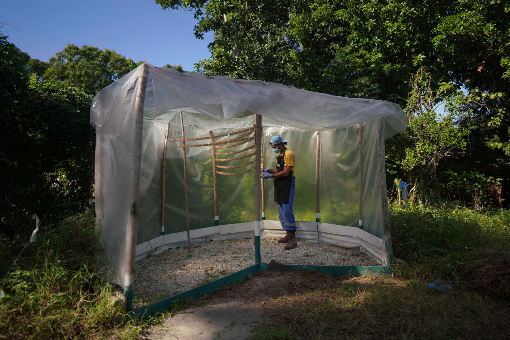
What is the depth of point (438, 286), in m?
3.275
